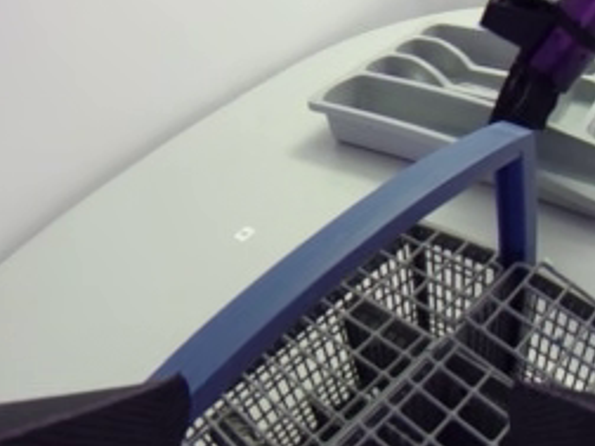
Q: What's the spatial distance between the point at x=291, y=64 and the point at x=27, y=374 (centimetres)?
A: That's roughly 62.9 centimetres.
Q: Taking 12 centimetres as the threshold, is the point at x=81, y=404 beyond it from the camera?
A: No.
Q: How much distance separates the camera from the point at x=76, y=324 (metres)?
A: The depth is 0.490 metres.
